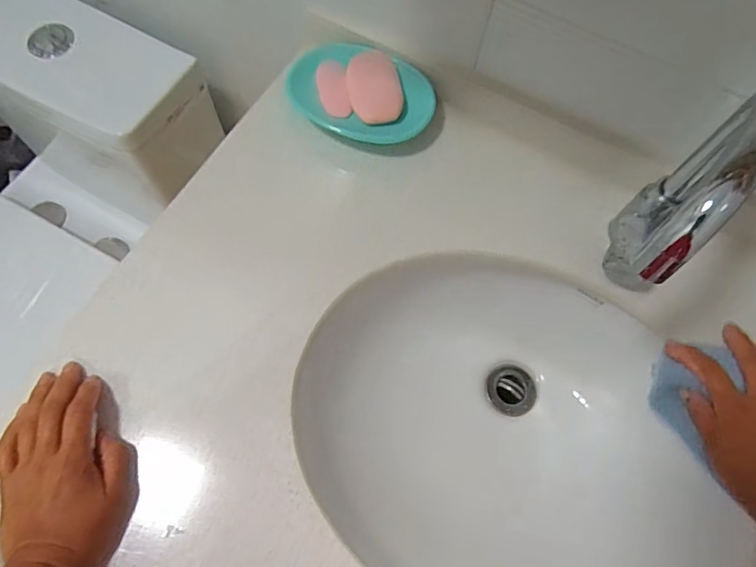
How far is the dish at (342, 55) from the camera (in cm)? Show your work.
Opposite edges: (290, 68), (433, 118)
Physical span ≈ 15.6 cm
Apparent span = √((433 − 290)² + (118 − 68)²) = 151 px
Focal length ≈ 510 px
Depth = focal length × physical span / apparent span = 510 × 15.6 / 151 = 52.7 cm
